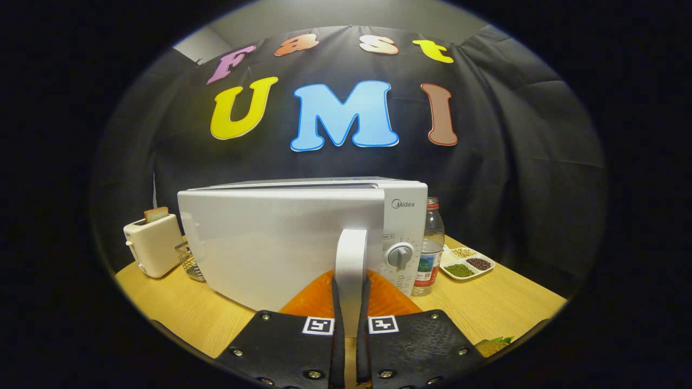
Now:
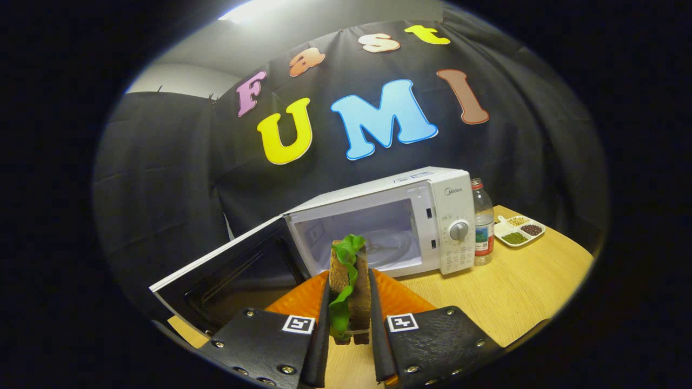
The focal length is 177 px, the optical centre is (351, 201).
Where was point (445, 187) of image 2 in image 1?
[395, 197]
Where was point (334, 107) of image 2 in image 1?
[298, 92]
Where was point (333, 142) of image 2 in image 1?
[281, 128]
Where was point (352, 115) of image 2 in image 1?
[312, 104]
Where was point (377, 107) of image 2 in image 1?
[342, 101]
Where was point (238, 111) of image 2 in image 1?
[209, 78]
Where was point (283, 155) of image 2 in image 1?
[226, 130]
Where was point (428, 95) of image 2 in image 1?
[402, 103]
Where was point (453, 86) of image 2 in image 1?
[432, 102]
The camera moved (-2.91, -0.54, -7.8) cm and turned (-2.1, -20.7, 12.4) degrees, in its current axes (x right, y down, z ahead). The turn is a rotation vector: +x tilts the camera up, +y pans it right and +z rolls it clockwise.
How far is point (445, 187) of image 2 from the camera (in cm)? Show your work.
Match in image 1: (395, 197)
Lens distortion: too large to triangulate
Depth by eye ≈ 26.9 cm
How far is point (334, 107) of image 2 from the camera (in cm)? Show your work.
Match in image 1: (298, 92)
Lens distortion: too large to triangulate
Depth by eye ≈ 61.3 cm
